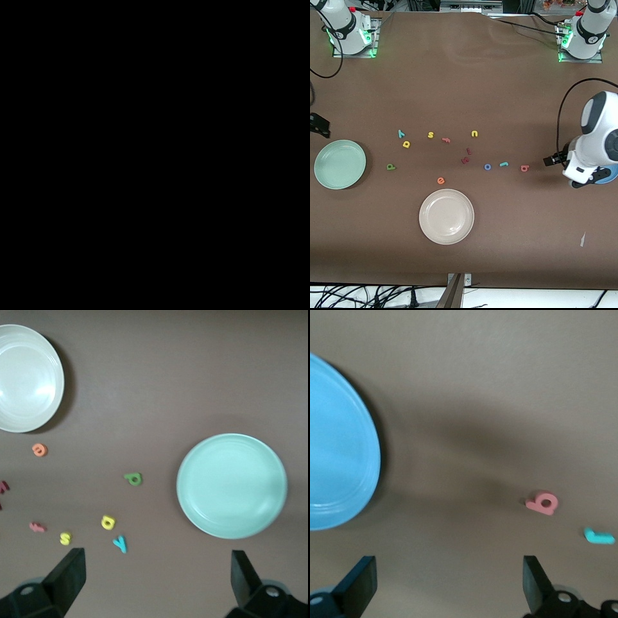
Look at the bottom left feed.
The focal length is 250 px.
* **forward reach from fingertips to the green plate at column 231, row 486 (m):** 0.317
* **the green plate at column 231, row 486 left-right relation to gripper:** right
